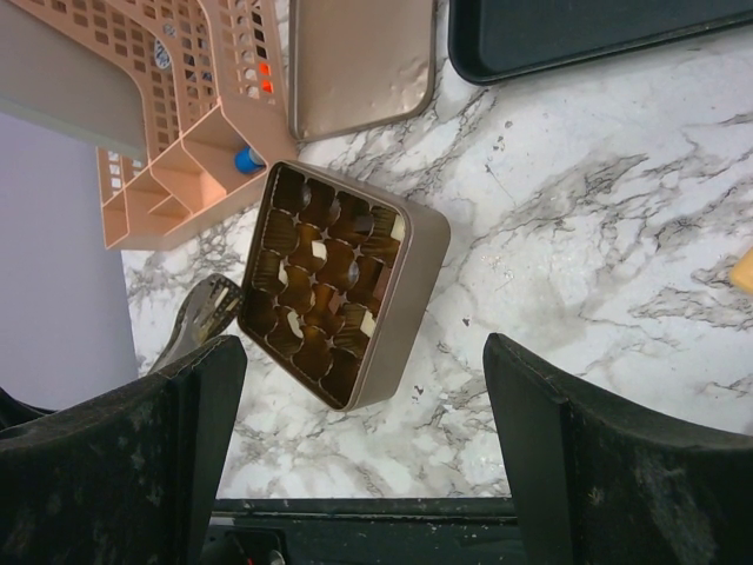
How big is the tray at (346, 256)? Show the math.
Physical span ~ 19.0 cm
Opposite edges: (299, 382), (366, 186)
Span in pixels = sqrt((366 - 299)**2 + (382 - 186)**2) = 207 px
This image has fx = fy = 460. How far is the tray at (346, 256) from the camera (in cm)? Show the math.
Depth = focal length * physical span / span in pixels = 460 * 19.0 / 207 = 42.2 cm
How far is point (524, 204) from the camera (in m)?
0.34
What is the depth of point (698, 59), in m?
0.27
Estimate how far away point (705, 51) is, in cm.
27.0
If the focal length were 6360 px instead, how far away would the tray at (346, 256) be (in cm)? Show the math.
Depth = focal length * physical span / span in pixels = 6360 * 19.0 / 207 = 583.8 cm
